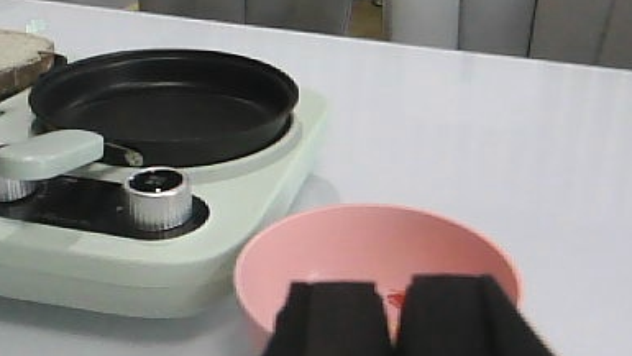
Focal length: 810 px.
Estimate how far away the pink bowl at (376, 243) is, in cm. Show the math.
Real size ≈ 13.1 cm
Edges: (233, 277), (508, 257)
Size in pixels = √((508 - 233)² + (277 - 257)²) = 276 px
Depth = focal length · real size / size in pixels = 810 · 13.1 / 276 = 38.4 cm
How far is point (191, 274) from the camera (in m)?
0.372
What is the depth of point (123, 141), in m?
0.441
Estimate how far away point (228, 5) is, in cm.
180.8
